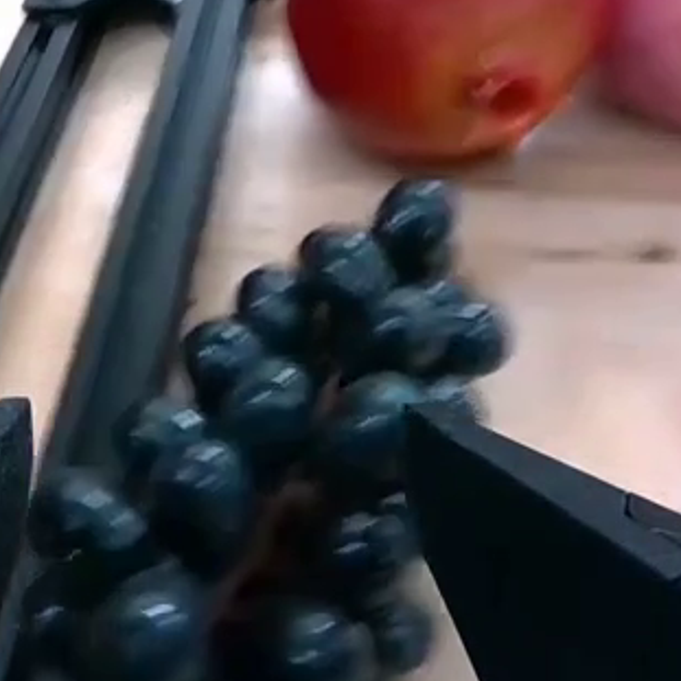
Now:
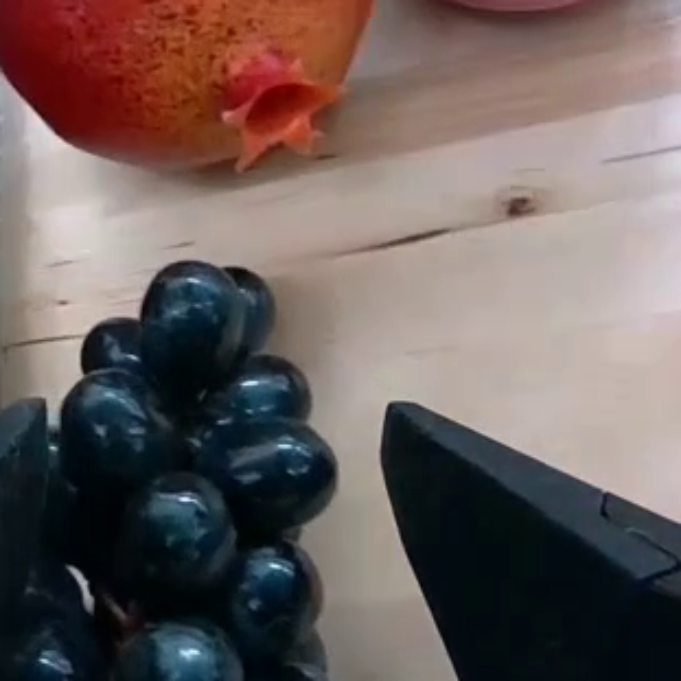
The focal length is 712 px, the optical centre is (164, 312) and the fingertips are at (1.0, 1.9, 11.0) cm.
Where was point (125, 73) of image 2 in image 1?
[407, 46]
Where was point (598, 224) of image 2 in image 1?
out of view
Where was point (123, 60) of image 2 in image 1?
[414, 36]
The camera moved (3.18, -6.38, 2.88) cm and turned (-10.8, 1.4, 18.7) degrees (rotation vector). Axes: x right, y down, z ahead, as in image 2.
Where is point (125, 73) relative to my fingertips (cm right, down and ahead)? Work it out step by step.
In image 1: (407, 46)
Lens distortion: small
Without the rotation = (407, 46) rotated by (10.8, -1.4, -18.7) degrees = (282, -187)
Parallax in y = -187 − 73 = -260 px
Pixels from centre = -187 − 312 = -499 px
Depth = (focal length × move down − pixels from centre × move ahead) ÷ parallax = (712 × (-6.38) − (-499) × 2.88) ÷ (-260) = (-4542.56 − (-1437.12)) ÷ (-260) = -3105.44 ÷ (-260) = 11.9 cm
Right of the camera = (x − centre x) × depth ÷ focal length = (125 − 164) × 11.9 ÷ 712 = -0.7 cm
Down from the camera = (y − centre y) × depth ÷ focal length = (73 − 312) × 11.9 ÷ 712 = -4.0 cm
From the fingertips = (right, down, depth) − fingertips = (-0.7, -4.0, 11.9) − (1.0, 1.9, 11.0) = (-1.7, -5.9, 0.9) cm
Would the fingertips close on that exact spot? no
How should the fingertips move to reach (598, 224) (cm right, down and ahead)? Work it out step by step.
In image 1: out of view, so can't triangulate
Depth ≈ 13.6 cm
Right of the camera = (x − centre x) × depth ÷ focal length = (598 − 164) × 13.6 ÷ 712 = 8.3 cm
Down from the camera = (y − centre y) × depth ÷ focal length = (224 − 312) × 13.6 ÷ 712 = -1.7 cm
From the fingertips = (right, down, depth) − fingertips = (8.3, -1.7, 13.6) − (1.0, 1.9, 11.0) = (7.3, -3.6, 2.6) cm
Would the fingertips close on that exact spot? no
